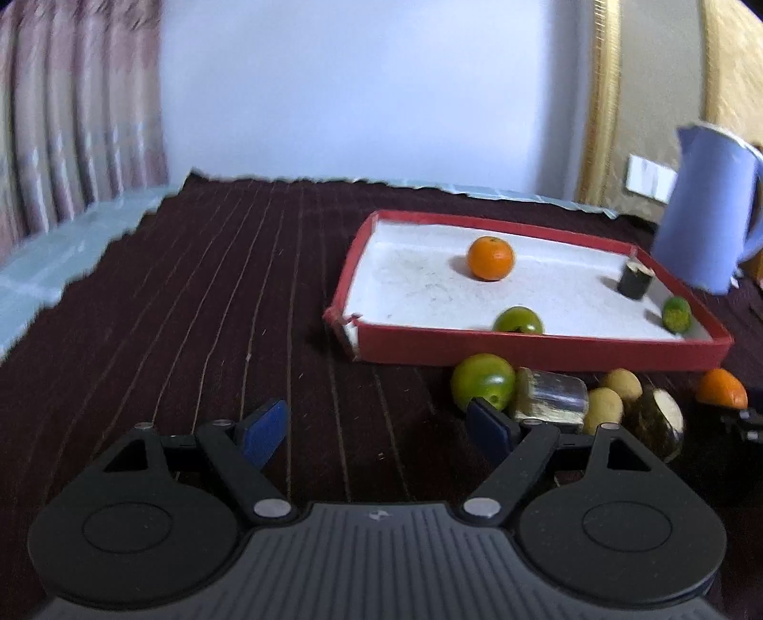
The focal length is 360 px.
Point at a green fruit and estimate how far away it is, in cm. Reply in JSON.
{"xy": [482, 382], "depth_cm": 16.4}
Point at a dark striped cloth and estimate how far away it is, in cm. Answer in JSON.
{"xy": [190, 304], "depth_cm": 25.2}
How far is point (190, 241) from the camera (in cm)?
35.9
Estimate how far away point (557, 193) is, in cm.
82.1
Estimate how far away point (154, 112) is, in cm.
82.8
